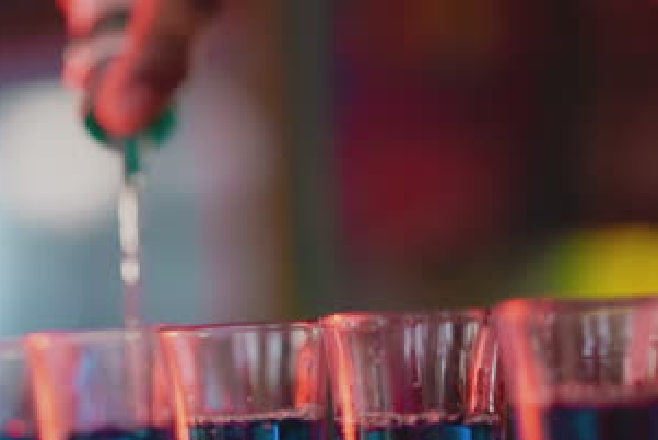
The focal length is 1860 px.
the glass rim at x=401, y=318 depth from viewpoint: 42.4 centimetres
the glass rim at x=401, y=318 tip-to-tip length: 3.9 centimetres
